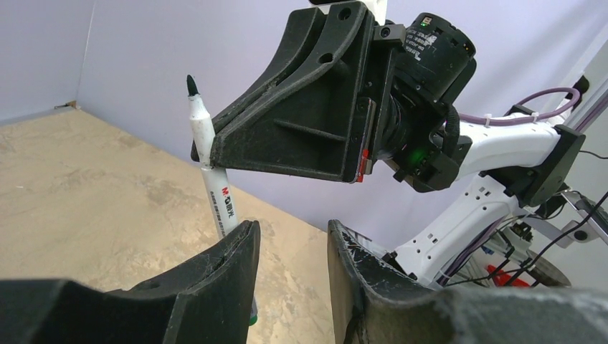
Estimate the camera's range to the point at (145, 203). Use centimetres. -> 56.4 centimetres.
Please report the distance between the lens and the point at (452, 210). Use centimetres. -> 47.7 centimetres.
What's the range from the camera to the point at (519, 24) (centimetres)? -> 59.8 centimetres.
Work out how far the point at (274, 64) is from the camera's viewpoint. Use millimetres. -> 172 millimetres.
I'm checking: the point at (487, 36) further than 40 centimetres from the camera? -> Yes.
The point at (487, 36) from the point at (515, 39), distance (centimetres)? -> 5.3 centimetres.
